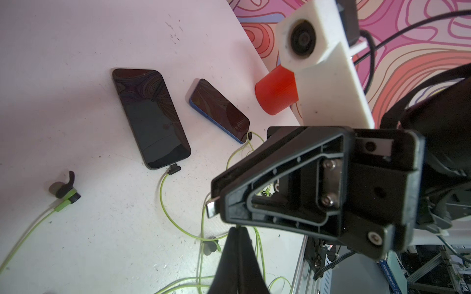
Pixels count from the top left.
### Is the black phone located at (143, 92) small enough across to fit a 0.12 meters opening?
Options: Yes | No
Yes

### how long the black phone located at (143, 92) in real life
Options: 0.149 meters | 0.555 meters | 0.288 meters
0.149 meters

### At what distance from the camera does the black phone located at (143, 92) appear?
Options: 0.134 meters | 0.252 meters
0.252 meters

